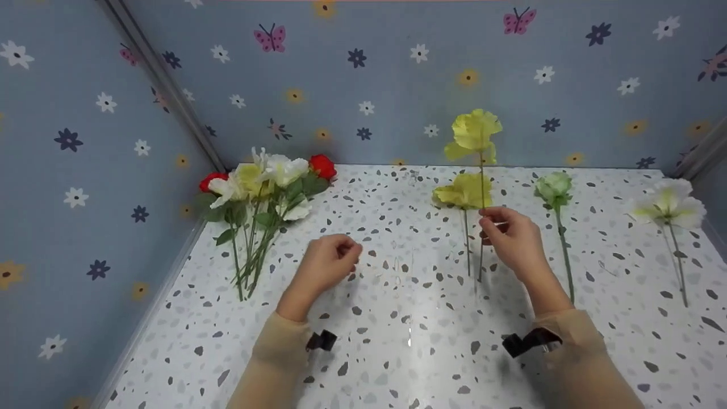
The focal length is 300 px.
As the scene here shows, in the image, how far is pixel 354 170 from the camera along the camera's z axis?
0.808 m

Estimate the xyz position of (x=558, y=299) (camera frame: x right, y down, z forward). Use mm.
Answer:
(258, 127, 414)

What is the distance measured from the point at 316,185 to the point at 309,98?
20.4 cm

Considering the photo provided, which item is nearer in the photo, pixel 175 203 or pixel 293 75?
pixel 293 75

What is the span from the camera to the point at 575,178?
73.0cm

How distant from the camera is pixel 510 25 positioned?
1.750 ft

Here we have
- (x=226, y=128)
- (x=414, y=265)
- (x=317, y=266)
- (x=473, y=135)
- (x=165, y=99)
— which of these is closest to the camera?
(x=317, y=266)

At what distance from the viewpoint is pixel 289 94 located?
2.257 feet

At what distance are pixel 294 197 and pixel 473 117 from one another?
0.423 meters

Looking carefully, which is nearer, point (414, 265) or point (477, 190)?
point (414, 265)

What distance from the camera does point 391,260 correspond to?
0.631 metres

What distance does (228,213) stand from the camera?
729mm

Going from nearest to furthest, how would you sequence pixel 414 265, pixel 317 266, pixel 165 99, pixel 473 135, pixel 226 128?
pixel 317 266, pixel 473 135, pixel 414 265, pixel 165 99, pixel 226 128

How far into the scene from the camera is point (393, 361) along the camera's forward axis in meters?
0.512

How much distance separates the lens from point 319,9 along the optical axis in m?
0.546

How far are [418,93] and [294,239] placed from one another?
0.428 meters

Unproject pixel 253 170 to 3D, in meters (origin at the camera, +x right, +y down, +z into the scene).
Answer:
(-0.287, -0.092, 0.724)

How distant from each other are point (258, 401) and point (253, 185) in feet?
1.600

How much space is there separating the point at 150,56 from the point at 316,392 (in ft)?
2.413

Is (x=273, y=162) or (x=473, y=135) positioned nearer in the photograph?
(x=473, y=135)

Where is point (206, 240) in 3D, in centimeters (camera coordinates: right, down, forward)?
(-39.0, 7.5, 70.6)

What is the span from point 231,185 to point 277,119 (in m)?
0.197

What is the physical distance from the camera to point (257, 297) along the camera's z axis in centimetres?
60.6
